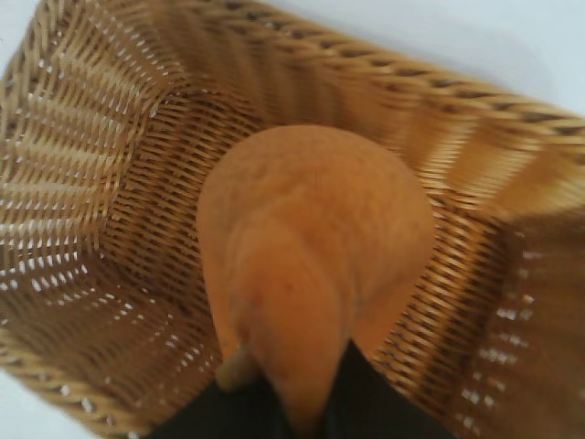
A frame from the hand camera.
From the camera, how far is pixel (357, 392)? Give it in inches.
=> 3.0
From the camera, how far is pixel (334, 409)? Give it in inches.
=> 2.8
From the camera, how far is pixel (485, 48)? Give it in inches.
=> 8.2
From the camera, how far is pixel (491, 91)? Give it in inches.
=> 6.3
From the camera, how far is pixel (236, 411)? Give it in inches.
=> 2.8
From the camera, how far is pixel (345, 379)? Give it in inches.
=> 3.2
